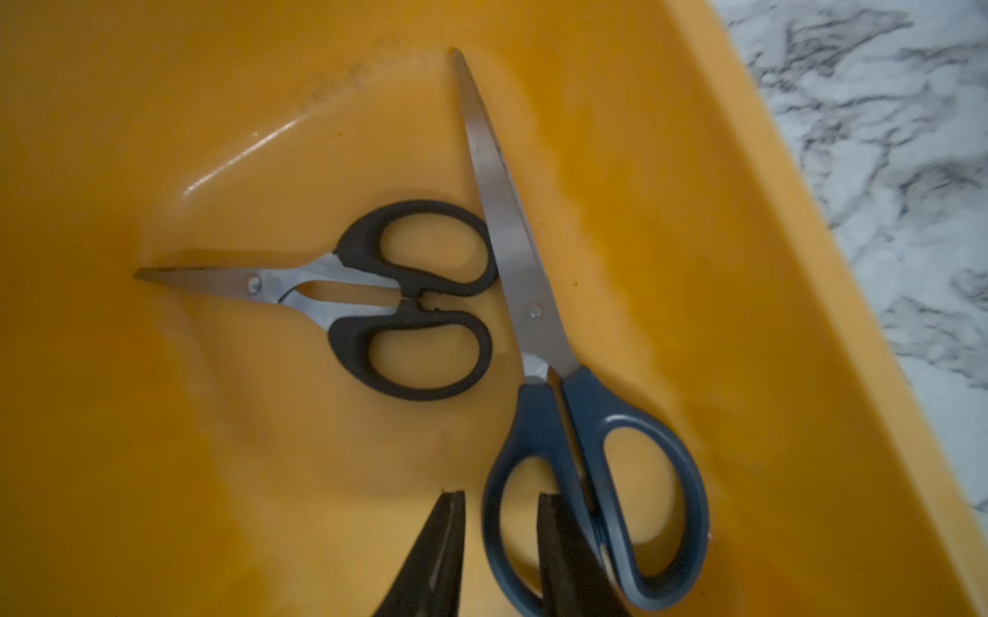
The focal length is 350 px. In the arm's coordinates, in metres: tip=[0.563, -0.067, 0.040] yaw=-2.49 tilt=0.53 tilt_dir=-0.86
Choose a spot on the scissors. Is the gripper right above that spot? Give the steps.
Scissors: pixel (598, 412)
Spot straight below the gripper: (501, 488)
Offset right in the picture ≈ 0.031 m
Offset up in the picture ≈ 0.022 m
Picture right, in the arm's axes = (cos(yaw), sin(yaw)) = (cos(-2.49), sin(-2.49)) = (-0.795, -0.606)
Picture up, in the arm's axes = (-sin(yaw), cos(yaw)) = (0.606, -0.795)
Move = offset right × picture right + offset up × picture up = 0.031 × (-0.795, -0.606) + 0.022 × (0.606, -0.795) = (-0.011, -0.036) m
Target = tip + move = (0.563, -0.067) + (-0.011, -0.036) = (0.552, -0.103) m
Length of the move = √((-0.011)² + (-0.036)²) = 0.038 m
Lined up (within 0.02 m)? 0.038 ≥ 0.02, so no
